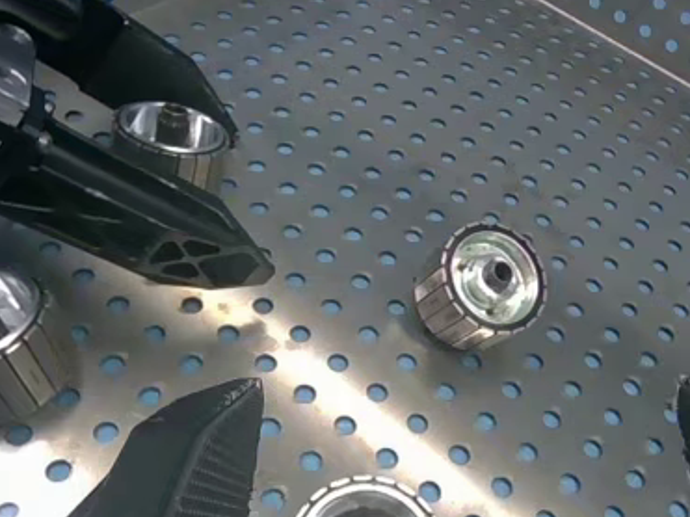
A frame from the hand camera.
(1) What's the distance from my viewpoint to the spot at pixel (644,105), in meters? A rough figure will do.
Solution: Approx. 0.37 meters.
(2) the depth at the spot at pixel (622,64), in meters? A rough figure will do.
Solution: Approx. 0.39 meters.
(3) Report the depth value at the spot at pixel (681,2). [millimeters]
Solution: Approx. 378 millimeters.
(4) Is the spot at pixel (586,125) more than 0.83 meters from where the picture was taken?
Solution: No.
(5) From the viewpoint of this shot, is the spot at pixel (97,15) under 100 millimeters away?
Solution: No.
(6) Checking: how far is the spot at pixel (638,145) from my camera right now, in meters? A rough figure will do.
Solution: Approx. 0.35 meters.
